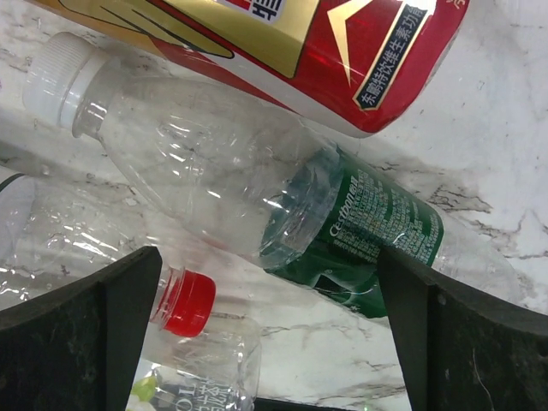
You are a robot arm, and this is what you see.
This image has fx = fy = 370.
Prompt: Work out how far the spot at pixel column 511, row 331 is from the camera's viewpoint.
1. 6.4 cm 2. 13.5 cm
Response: 1

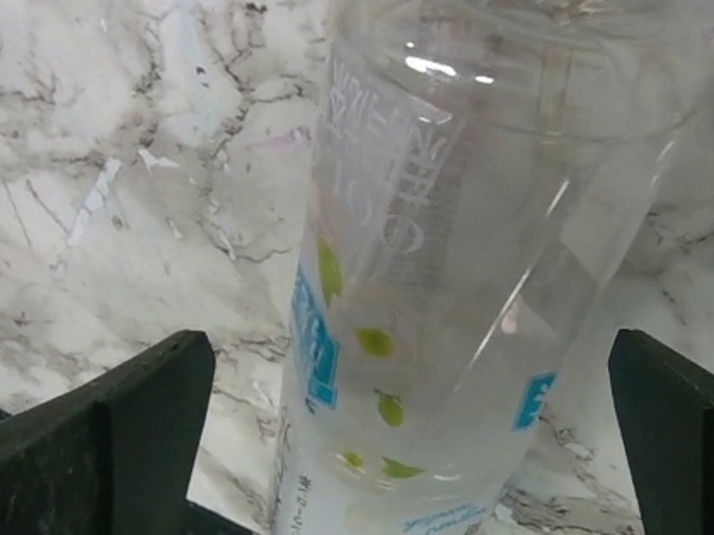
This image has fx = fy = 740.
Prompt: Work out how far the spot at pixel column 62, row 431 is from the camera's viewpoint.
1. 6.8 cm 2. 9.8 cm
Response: 2

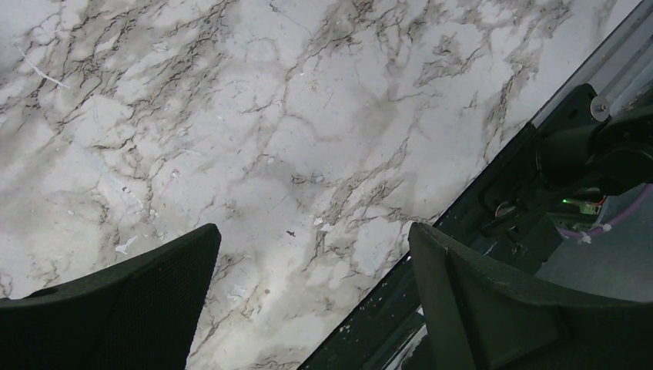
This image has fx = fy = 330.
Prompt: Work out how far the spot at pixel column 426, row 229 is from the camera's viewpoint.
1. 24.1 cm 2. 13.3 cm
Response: 2

